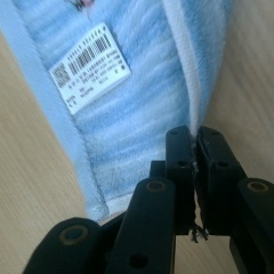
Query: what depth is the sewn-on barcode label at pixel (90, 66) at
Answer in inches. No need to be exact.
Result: Its depth is about 5 inches.
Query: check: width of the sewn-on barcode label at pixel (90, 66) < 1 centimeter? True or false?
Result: False.
